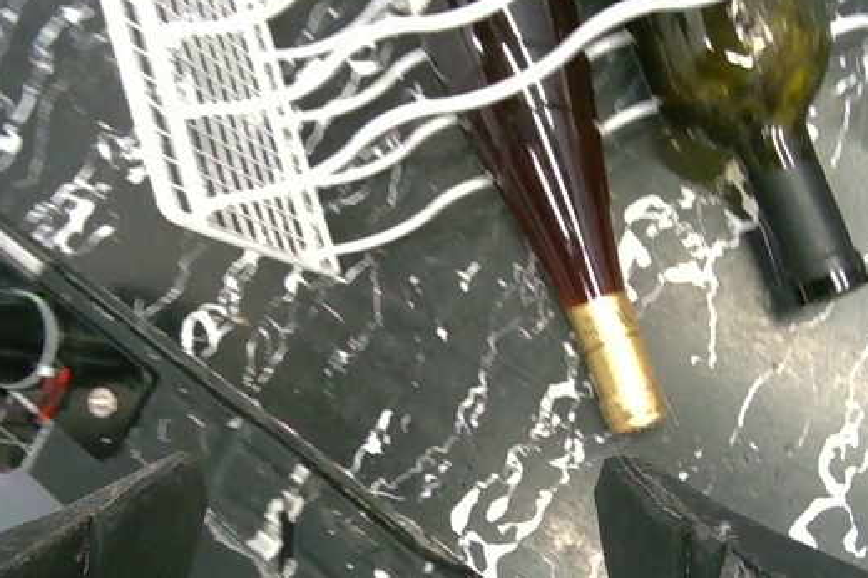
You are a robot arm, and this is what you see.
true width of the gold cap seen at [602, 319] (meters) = 0.026
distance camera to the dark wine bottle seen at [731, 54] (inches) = 11.6
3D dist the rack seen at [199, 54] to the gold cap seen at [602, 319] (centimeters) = 23.0
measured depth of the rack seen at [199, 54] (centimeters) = 34.6
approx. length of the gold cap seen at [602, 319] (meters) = 0.061
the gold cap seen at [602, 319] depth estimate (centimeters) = 33.0
